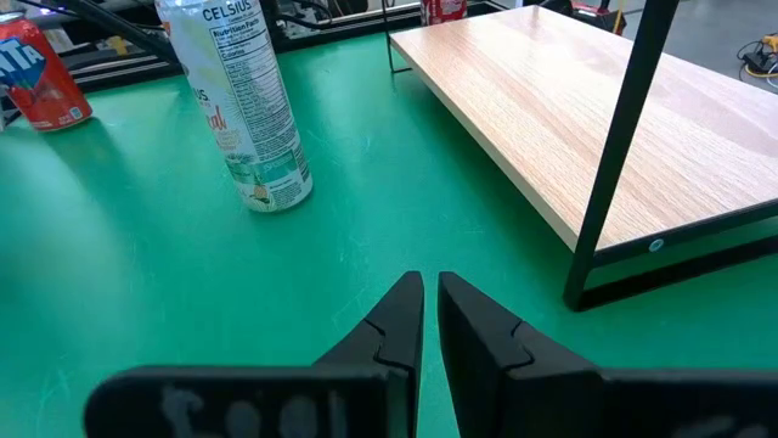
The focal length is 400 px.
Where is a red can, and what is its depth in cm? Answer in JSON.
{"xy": [37, 80], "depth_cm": 44.7}
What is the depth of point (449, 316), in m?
0.092
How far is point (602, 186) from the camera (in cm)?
15.0
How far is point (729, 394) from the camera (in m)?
0.034
